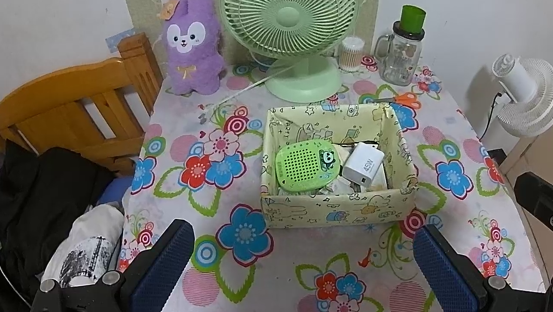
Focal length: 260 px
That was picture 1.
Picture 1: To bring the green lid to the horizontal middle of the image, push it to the left.
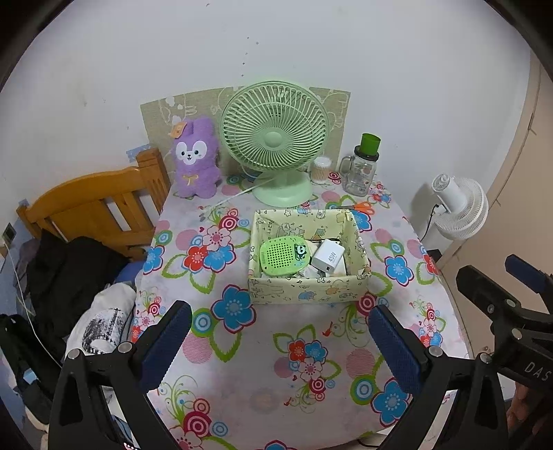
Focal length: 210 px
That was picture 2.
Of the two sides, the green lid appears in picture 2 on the right.
